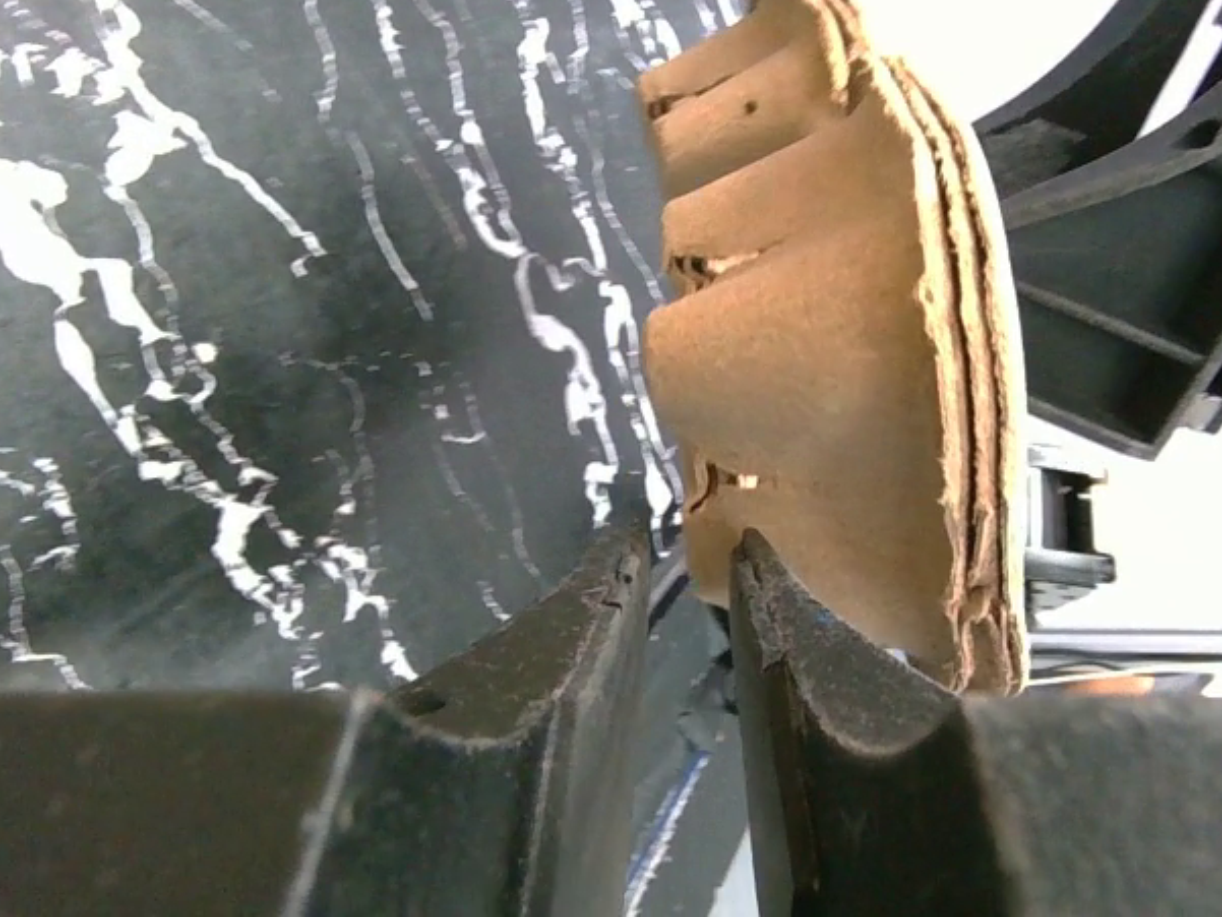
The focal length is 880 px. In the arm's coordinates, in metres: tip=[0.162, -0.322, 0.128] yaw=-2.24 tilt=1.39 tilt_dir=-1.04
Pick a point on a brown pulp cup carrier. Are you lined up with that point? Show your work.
Brown pulp cup carrier: pixel (832, 346)
Spot straight below the gripper: (244, 578)
Offset right in the picture ≈ -0.026 m, after correcting for the viewing angle (in raw pixels, the point is right of the landing spot)
Offset up in the picture ≈ 0.019 m
Picture right, in the arm's axes = (cos(yaw), sin(yaw)) = (cos(-2.24), sin(-2.24)) = (-0.620, -0.784)
Picture up, in the arm's axes = (-sin(yaw), cos(yaw)) = (0.784, -0.620)
Move = offset right × picture right + offset up × picture up = -0.026 × (-0.620, -0.784) + 0.019 × (0.784, -0.620) = (0.031, 0.009) m
Target = tip + move = (0.162, -0.322) + (0.031, 0.009) = (0.193, -0.313) m
Distance to move = √(0.031² + 0.009²) = 0.032 m
Lined up (within 0.02 m)? 0.032 ≥ 0.02, so no
